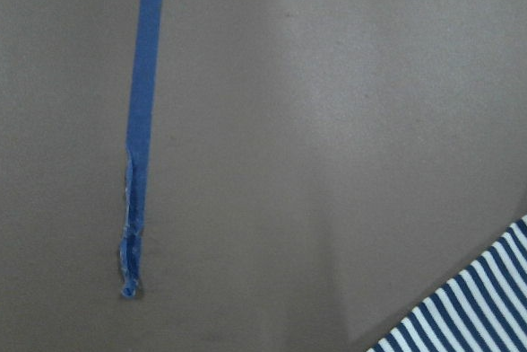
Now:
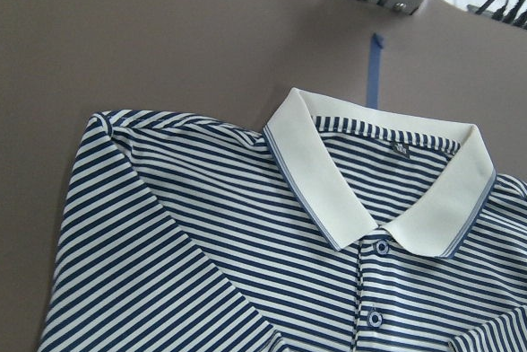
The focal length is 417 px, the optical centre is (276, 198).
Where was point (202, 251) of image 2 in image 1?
out of view
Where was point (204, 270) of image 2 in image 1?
out of view
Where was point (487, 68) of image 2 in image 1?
out of view
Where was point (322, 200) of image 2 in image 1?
out of view
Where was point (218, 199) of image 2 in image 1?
out of view
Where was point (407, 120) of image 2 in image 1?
out of view
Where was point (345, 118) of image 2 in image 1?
out of view
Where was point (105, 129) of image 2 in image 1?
out of view
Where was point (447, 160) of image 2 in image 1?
out of view
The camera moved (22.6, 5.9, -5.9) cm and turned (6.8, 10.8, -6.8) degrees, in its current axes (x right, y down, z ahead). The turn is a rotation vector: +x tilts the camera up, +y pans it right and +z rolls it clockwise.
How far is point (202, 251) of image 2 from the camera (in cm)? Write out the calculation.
Same point in image 1: out of view, so can't triangulate
Estimated depth ~ 26.4 cm
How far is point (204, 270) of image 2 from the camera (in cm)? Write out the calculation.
Same point in image 1: out of view, so can't triangulate
Estimated depth ~ 26.0 cm
